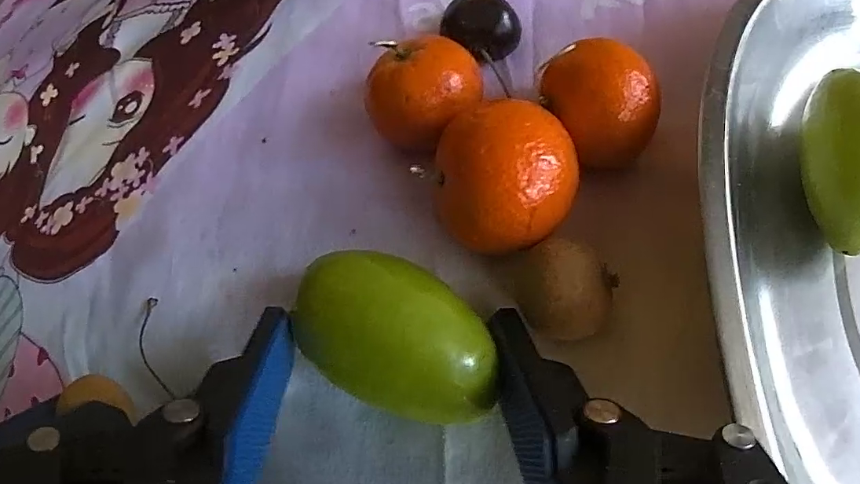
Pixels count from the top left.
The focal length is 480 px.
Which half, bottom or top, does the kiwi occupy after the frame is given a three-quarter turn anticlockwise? bottom
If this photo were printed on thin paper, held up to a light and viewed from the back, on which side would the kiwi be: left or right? left
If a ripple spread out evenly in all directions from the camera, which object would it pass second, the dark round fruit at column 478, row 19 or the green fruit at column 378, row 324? the dark round fruit
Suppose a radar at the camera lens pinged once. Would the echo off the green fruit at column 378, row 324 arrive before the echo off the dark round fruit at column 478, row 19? yes
